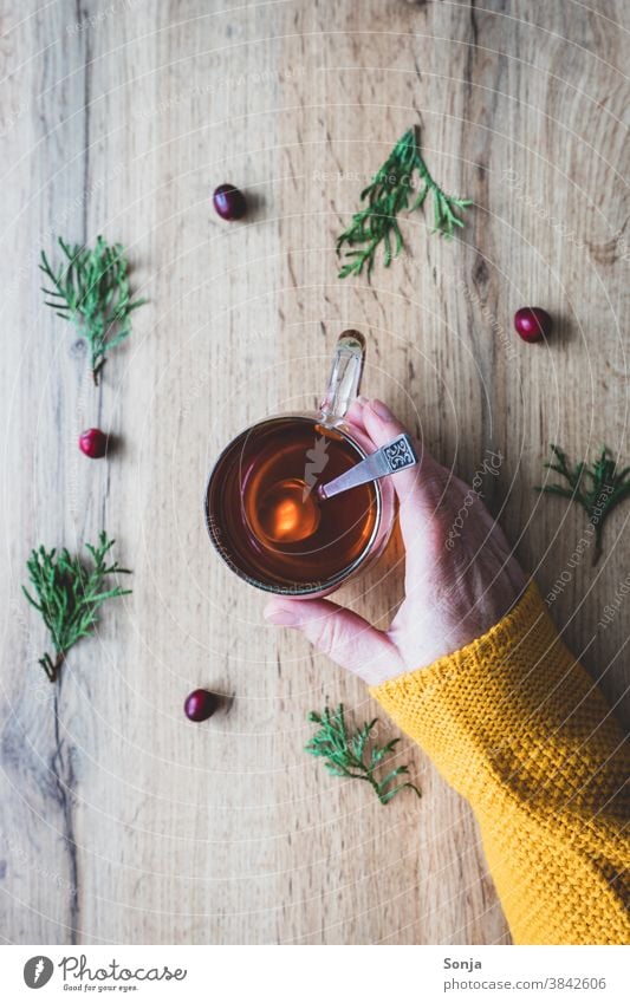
- what's the real distance the glass mug at pixel (285, 487) to the green foliage sprig at pixel (394, 203)
Measure in m. Tell me briefly.
- Approximately 0.148 m.
- Taking depth into account, what's the distance between the surface at (80, 41) and the green cedar sprig at pixel (70, 596)? Measure in m. Tell me briefly.
- Close to 0.268 m.
- How far does the green cedar sprig at pixel (70, 596) lie from the point of view of this shot? Measure in m. Tell me briefly.
- 0.592 m or so.
- How far off is the surface at (375, 200) from the surface at (83, 358)? Measure in m. Tell me briefly.
- Somewhere around 0.158 m.
